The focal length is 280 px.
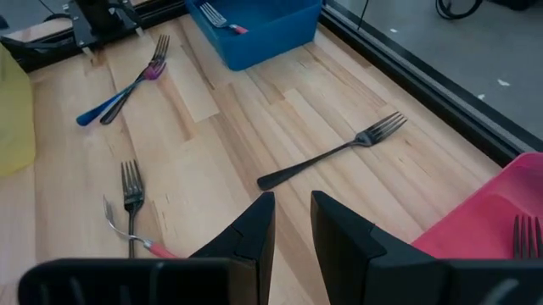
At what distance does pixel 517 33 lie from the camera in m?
1.664

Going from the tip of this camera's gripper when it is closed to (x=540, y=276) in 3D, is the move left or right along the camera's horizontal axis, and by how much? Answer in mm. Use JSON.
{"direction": "right", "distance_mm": 24}

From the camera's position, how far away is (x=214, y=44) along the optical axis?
472 millimetres

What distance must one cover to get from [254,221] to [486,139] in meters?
0.365

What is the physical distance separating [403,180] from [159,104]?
1.213ft

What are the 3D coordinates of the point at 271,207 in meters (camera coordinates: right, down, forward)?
(0.000, 0.017, 0.087)

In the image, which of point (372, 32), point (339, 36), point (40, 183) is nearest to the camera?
point (40, 183)

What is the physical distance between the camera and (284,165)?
352 millimetres

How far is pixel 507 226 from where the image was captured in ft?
0.925

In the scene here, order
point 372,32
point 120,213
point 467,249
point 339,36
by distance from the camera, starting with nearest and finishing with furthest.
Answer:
point 467,249 → point 120,213 → point 339,36 → point 372,32

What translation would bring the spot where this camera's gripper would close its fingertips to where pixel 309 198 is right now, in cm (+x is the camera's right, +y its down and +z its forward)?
(3.6, 3.3, 21.3)

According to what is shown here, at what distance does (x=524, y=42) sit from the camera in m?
1.610

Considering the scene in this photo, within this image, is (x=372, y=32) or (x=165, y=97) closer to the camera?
(x=165, y=97)

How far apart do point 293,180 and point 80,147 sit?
1.046 feet

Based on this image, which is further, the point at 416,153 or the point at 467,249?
the point at 416,153

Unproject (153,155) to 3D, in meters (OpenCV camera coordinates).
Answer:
(-0.162, 0.001, 0.382)

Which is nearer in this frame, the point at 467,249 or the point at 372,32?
the point at 467,249

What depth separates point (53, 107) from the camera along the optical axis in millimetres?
461

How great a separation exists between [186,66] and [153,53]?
0.288ft

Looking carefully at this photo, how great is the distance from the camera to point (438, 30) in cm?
176.9

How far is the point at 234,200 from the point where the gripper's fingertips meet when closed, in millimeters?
230

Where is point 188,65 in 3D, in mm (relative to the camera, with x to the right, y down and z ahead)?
(-144, -159, 487)

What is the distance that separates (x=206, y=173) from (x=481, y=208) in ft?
1.049

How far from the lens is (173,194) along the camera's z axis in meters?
0.343

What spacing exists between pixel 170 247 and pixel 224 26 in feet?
1.397

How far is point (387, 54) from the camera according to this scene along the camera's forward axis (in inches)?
16.64

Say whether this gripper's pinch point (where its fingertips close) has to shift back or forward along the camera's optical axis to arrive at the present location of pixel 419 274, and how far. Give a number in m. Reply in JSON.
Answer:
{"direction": "back", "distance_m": 0.064}
